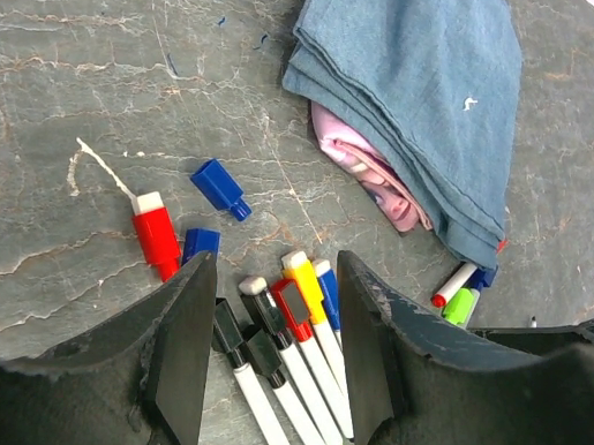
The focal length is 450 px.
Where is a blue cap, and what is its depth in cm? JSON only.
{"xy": [212, 180], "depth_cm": 21.5}
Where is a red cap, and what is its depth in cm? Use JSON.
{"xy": [287, 295], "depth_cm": 23.2}
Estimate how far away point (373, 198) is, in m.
0.296
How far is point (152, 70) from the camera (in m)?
0.216
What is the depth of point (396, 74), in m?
0.268
